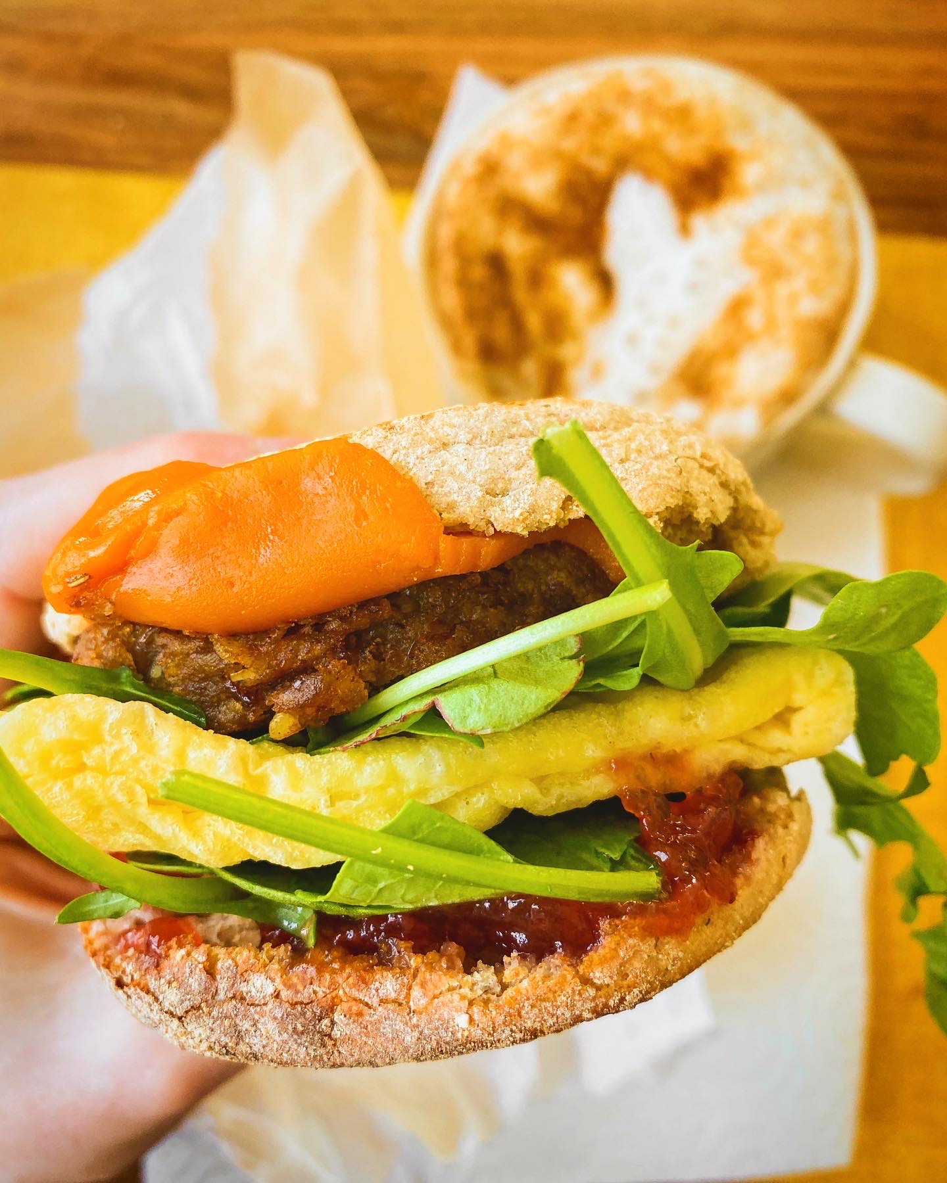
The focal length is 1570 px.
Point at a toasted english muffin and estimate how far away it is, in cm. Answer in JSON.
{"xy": [432, 984], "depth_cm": 20.0}
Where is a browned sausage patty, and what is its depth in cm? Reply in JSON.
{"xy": [347, 641], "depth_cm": 20.4}
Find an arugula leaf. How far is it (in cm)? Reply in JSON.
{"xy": [400, 846], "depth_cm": 19.2}
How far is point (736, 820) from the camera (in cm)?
21.6
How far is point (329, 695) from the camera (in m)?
0.202
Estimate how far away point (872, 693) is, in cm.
22.6
